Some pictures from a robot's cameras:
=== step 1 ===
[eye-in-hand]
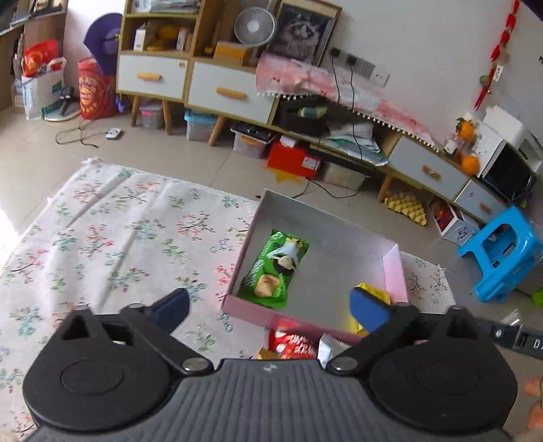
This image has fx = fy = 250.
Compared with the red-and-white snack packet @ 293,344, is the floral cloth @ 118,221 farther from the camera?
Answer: yes
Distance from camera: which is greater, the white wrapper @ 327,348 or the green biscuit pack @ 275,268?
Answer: the green biscuit pack
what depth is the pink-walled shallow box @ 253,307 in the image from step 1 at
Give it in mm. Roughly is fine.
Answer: 252 millimetres
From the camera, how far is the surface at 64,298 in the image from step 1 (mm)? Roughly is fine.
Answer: 215 millimetres
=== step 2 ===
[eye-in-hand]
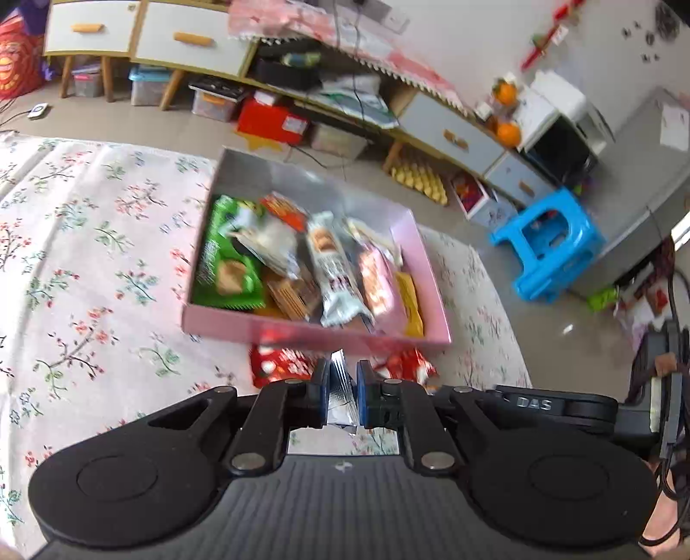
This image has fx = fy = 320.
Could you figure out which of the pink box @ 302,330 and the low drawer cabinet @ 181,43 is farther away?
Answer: the low drawer cabinet
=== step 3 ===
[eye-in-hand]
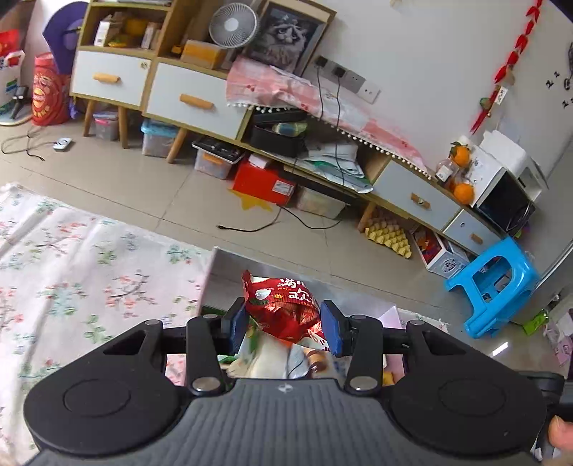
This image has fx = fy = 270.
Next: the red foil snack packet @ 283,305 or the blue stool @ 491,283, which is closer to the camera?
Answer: the red foil snack packet
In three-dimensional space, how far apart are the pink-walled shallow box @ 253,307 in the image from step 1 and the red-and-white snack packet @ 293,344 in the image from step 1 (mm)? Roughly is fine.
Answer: 61 millimetres
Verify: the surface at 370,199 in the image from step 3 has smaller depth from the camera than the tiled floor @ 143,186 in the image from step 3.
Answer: no
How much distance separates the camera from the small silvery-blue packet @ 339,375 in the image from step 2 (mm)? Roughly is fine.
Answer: 141 millimetres
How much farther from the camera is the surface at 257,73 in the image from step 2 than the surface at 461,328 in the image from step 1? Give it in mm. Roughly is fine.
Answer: 697 millimetres
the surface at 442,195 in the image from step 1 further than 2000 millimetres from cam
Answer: no
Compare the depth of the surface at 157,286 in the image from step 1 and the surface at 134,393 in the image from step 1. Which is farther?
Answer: the surface at 157,286 in the image from step 1
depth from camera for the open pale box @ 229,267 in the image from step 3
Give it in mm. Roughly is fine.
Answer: 276 millimetres
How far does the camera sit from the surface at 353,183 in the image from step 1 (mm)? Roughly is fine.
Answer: 1120 millimetres
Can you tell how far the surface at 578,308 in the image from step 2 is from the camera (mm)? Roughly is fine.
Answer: 1626 millimetres
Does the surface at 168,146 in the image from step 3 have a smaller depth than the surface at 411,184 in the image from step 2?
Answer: yes
